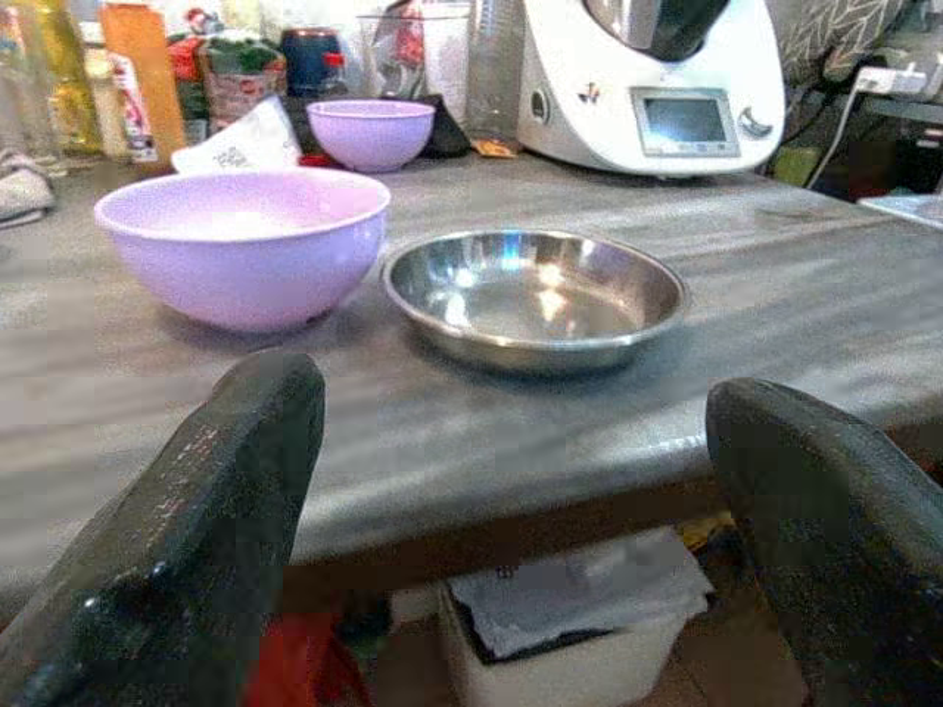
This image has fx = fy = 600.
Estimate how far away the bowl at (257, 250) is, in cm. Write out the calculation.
True size ≈ 11.7 cm
Edge pixels: (123, 257), (381, 245)
Apparent size = √((381 − 123)² + (257 − 245)²) = 258 px
Depth = focal length × true size ÷ apparent size = 600 × 11.7 ÷ 258 = 27.2 cm
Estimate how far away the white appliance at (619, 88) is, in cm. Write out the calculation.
True size ≈ 29.9 cm
Edge pixels: (522, 88), (783, 88)
Apparent size = 783 − 522 = 261 px
Depth = focal length × true size ÷ apparent size = 600 × 29.9 ÷ 261 = 68.7 cm
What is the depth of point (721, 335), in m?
0.329
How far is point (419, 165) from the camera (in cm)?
69.3
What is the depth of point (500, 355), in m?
0.264
